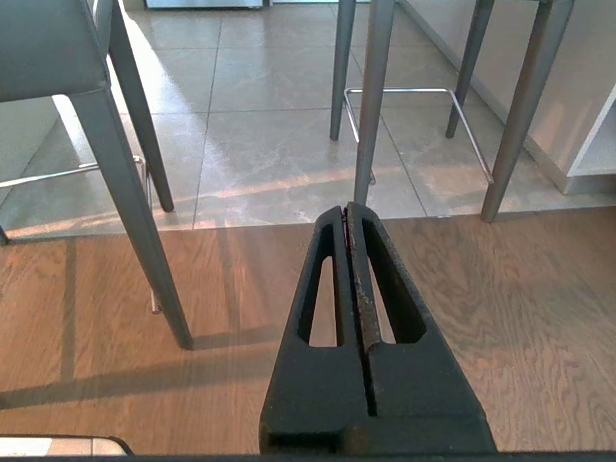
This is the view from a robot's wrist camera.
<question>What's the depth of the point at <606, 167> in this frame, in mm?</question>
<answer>roughly 1055 mm</answer>
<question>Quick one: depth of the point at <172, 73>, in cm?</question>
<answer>roughly 165.6 cm</answer>
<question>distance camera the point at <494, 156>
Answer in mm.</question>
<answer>roughly 1288 mm</answer>
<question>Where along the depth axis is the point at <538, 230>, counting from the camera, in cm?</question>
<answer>roughly 105.3 cm</answer>
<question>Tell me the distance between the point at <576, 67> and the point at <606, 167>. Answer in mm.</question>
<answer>roughly 263 mm</answer>
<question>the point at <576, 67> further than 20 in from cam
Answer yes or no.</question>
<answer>yes</answer>
